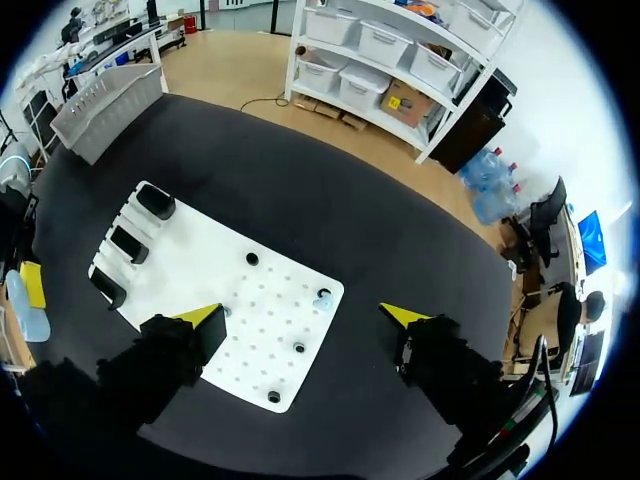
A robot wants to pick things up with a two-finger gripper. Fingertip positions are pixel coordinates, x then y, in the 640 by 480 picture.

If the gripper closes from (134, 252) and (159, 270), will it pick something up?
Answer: Yes

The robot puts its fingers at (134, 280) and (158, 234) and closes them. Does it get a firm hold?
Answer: Yes

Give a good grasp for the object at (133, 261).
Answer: [[146, 240], [148, 278]]

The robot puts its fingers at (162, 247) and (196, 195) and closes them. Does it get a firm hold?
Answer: No

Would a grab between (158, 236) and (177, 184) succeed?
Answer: Yes

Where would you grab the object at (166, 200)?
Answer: [[148, 222], [171, 190]]

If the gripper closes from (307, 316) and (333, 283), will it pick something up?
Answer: Yes

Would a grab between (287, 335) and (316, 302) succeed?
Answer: No

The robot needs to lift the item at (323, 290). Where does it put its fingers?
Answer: [[306, 289], [333, 308]]

